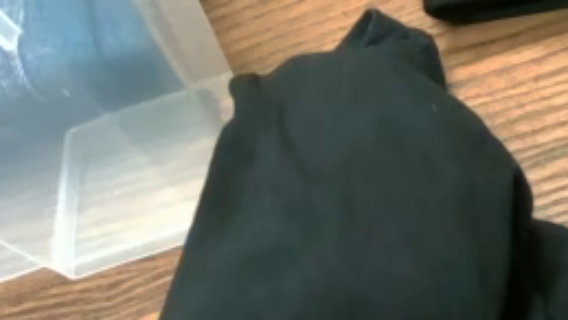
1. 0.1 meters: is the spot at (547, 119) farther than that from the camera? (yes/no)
Yes
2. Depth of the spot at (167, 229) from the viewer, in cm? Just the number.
26.1
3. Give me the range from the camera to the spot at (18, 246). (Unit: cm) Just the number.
25.5
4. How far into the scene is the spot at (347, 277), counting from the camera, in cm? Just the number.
16.1
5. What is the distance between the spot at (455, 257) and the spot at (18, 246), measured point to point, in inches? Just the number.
6.3
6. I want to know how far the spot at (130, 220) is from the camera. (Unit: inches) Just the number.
10.0
